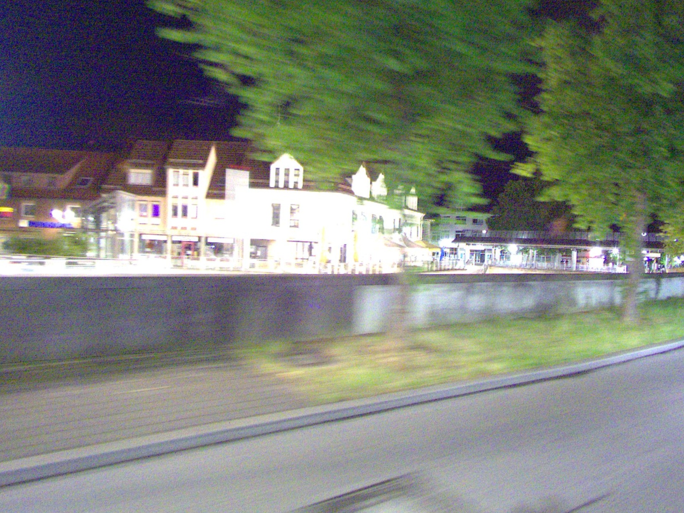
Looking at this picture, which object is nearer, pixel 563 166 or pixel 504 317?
pixel 504 317

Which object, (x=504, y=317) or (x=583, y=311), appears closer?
(x=504, y=317)

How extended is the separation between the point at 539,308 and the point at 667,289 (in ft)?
37.1

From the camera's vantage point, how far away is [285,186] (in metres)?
38.2

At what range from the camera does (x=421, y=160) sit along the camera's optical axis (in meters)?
6.38

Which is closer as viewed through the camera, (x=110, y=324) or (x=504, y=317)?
(x=110, y=324)

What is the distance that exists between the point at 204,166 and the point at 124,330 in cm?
3619

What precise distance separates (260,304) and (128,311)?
1.79 meters

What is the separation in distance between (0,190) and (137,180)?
12.3 meters

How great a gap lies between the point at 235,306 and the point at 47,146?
47756 millimetres

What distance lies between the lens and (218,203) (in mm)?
39322

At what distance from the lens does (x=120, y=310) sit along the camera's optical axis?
5.42 m

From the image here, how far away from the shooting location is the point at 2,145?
4292 centimetres

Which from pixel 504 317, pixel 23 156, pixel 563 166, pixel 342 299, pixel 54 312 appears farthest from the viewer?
pixel 23 156

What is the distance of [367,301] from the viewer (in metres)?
7.66

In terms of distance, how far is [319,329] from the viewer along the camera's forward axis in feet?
22.7

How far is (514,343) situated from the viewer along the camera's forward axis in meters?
7.16

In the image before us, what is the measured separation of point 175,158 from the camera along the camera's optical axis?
38.6m

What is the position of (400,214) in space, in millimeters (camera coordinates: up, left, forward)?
(576, -826, 6089)

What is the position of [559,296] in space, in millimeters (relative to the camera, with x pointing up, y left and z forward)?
(-1016, -5754, 11334)

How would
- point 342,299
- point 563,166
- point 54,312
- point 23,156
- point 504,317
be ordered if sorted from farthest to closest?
point 23,156
point 563,166
point 504,317
point 342,299
point 54,312

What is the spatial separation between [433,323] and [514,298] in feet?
9.44

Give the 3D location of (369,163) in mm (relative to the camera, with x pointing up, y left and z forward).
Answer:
(1831, -550, 8786)
